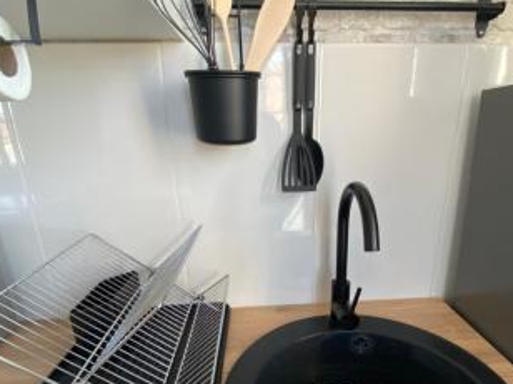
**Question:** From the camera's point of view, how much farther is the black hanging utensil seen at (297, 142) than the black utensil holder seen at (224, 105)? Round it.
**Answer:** 5 inches

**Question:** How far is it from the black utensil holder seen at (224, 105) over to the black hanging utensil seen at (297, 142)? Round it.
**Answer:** 7 inches

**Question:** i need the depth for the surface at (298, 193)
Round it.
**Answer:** 32 inches

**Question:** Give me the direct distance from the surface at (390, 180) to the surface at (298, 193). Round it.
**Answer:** 7 inches

